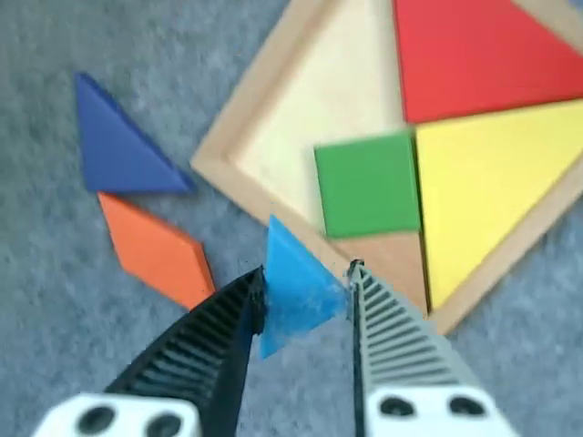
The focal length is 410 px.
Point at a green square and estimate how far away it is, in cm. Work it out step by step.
Position in the image: (369, 185)
Opposite edges: (320, 189), (417, 179)
Size in the image = sqrt((417 - 320)^2 + (189 - 179)^2) = 98 px
Real size ≈ 3.6 cm
Depth = focal length * real size / size in the image = 410 * 3.6 / 98 = 15.1 cm
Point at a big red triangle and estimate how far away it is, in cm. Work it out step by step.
Position in the image: (475, 55)
Opposite edges: (400, 62), (571, 45)
Size in the image = sqrt((571 - 400)^2 + (62 - 45)^2) = 172 px
Real size ≈ 5.5 cm
Depth = focal length * real size / size in the image = 410 * 5.5 / 172 = 13.1 cm
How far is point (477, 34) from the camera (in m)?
0.138
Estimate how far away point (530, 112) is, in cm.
13.9
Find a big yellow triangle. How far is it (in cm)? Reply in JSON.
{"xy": [497, 177], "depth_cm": 14.5}
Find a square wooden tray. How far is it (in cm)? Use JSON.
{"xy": [248, 93], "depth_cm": 15.6}
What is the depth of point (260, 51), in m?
0.161
